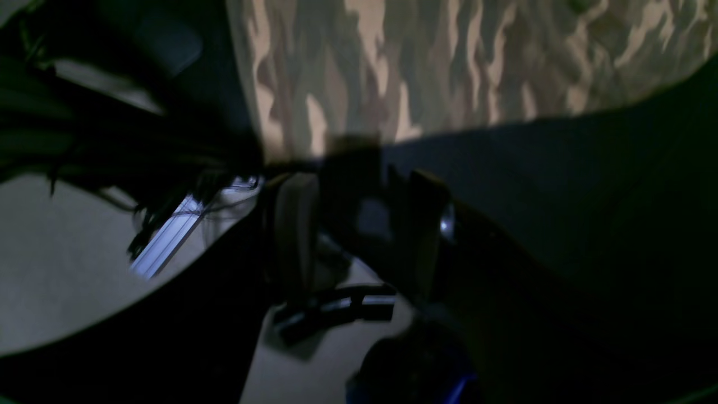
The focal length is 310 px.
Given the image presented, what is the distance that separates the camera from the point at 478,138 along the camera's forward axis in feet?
0.70

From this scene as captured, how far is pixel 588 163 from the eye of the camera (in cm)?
23.1

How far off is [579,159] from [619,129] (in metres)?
0.04

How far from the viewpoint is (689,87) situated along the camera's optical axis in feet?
0.75

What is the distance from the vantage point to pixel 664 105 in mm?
230

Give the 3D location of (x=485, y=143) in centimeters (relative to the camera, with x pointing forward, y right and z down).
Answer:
(21.6, 8.8, -4.1)

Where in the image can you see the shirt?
(449, 67)

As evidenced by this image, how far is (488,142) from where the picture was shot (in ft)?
0.71

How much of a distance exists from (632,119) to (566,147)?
2.39 inches

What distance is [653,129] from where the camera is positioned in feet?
0.76

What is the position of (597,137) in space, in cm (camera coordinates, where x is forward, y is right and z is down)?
(23.0, 17.9, -4.9)

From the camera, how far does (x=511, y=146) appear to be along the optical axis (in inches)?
8.62

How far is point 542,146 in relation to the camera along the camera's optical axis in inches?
8.77
